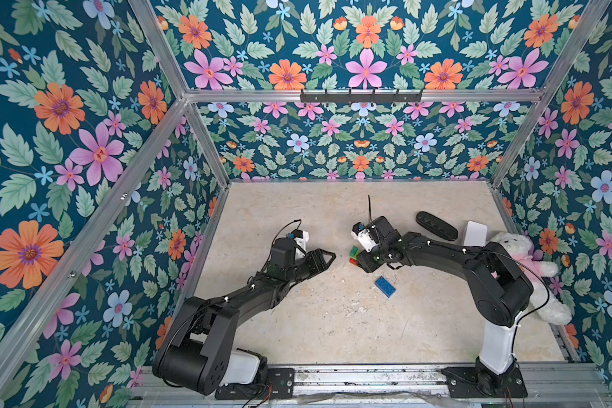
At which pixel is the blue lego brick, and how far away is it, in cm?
(387, 289), 90.4 cm
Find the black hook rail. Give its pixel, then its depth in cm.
(394, 98), 93.2 cm
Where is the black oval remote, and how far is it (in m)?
(427, 220), 1.058 m
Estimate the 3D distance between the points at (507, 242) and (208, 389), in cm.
87.9
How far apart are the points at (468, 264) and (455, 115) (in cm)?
67.9
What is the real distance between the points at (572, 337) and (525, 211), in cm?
43.4
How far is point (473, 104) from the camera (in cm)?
99.2
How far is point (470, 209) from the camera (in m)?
1.13
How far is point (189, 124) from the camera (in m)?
1.01
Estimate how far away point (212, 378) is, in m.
0.44
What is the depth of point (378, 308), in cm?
88.3
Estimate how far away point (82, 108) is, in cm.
61.0
